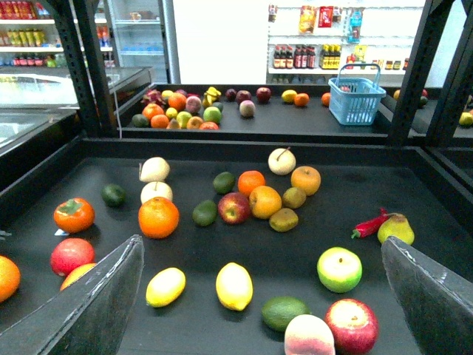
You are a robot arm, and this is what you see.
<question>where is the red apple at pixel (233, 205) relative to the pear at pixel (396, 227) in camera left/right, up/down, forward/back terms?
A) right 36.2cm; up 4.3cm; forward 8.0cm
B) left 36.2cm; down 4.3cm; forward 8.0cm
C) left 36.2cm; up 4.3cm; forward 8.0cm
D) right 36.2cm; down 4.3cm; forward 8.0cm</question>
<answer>C) left 36.2cm; up 4.3cm; forward 8.0cm</answer>
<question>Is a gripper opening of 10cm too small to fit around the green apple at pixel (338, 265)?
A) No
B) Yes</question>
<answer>A) No</answer>
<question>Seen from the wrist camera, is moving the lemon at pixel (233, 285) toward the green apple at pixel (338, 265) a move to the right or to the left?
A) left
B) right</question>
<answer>B) right</answer>
